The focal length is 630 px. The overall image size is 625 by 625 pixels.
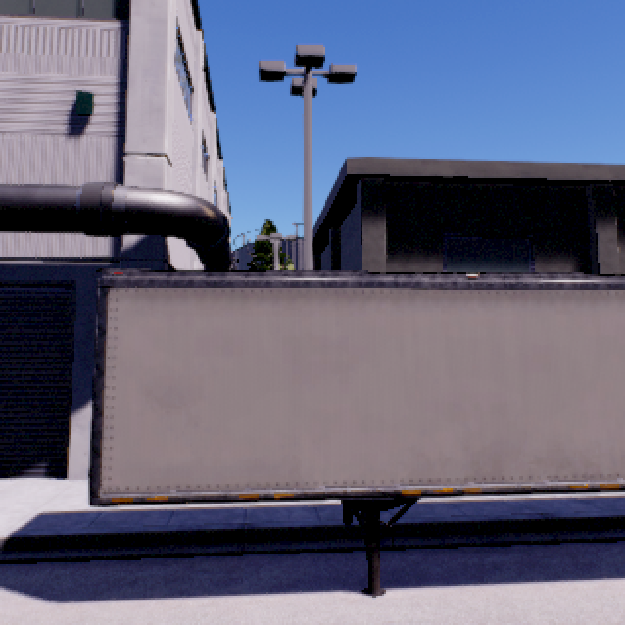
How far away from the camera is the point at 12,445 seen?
14.5m

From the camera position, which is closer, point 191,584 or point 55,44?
point 191,584

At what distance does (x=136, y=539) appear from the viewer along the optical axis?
998 centimetres

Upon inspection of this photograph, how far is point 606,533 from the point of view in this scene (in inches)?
411

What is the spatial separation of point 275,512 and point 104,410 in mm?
4537

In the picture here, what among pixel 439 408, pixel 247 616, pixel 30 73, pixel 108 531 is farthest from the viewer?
pixel 30 73

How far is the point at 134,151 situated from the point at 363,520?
10049 mm

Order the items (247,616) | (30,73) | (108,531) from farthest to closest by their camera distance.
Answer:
1. (30,73)
2. (108,531)
3. (247,616)

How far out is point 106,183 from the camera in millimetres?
13425

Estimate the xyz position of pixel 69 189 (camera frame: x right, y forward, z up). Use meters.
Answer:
(-5.19, 13.29, 2.67)

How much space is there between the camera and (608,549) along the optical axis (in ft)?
32.4

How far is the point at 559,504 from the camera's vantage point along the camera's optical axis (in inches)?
458

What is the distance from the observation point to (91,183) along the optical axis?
1343cm

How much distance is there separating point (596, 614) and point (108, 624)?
5577 millimetres

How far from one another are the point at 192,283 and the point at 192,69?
668 inches

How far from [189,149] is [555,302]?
1609cm

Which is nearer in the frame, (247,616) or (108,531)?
(247,616)

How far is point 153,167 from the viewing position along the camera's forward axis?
14.6m

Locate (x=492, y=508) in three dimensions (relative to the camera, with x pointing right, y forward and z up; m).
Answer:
(3.21, 11.39, -3.45)

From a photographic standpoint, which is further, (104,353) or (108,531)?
(108,531)

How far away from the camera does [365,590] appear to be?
324 inches

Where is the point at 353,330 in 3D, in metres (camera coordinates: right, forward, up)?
(0.53, 8.12, -0.20)

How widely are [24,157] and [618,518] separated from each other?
47.2 ft
